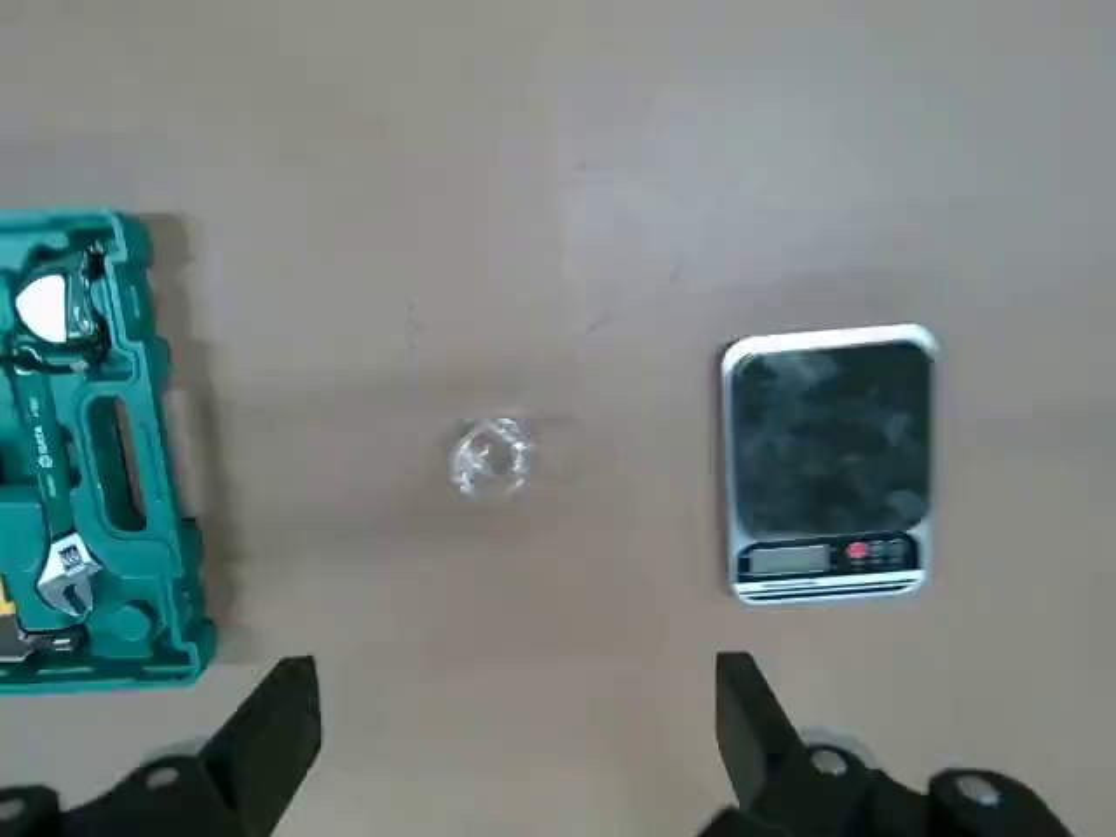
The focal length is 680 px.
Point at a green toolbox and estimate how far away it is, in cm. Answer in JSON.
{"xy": [102, 609], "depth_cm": 47.6}
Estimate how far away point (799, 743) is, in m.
0.105
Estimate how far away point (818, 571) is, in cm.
50.4
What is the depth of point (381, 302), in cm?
48.4
